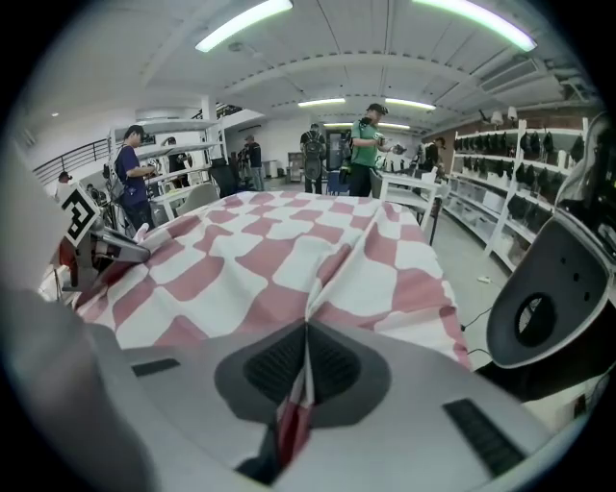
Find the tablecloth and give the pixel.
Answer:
[288, 251]

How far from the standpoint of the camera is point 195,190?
1041 millimetres

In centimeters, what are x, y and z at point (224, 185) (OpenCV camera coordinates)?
(-155.4, -108.2, 226.8)

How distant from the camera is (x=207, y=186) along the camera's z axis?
3.728 ft

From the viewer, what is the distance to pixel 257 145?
10.769ft

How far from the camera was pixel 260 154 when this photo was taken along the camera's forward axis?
3.413 m

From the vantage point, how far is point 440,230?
1.950 metres

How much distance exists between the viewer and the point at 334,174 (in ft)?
9.402

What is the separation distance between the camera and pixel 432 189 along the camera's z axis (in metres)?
1.079

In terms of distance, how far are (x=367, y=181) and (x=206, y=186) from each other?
6.324 ft

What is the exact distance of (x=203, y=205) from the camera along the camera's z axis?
47.04 inches

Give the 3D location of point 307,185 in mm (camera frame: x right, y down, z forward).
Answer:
(-72, -1276, 2933)
